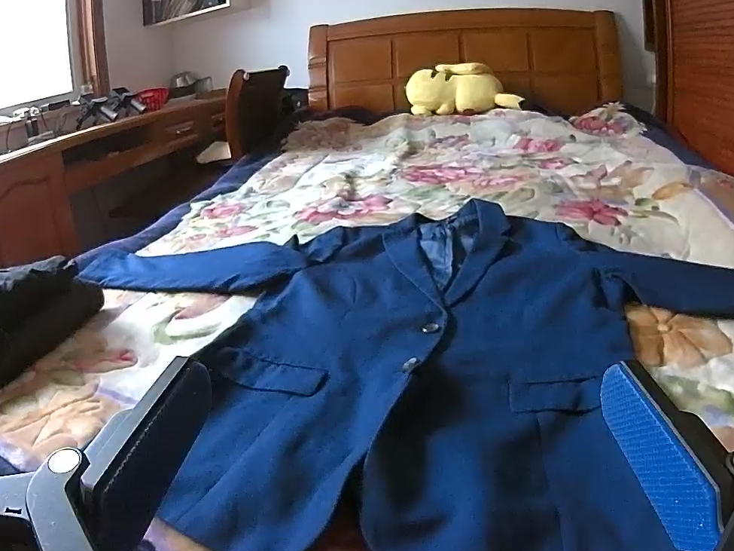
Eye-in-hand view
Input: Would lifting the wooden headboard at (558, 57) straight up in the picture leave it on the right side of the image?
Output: yes
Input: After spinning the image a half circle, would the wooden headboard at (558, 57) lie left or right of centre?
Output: left
